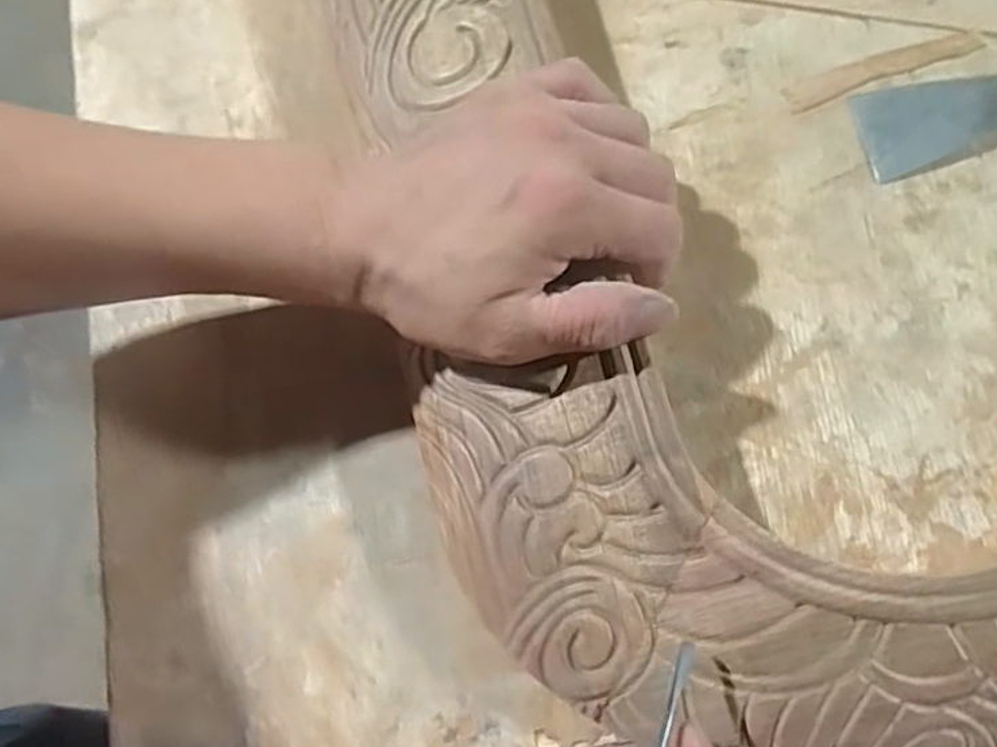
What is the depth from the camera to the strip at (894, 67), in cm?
35.0
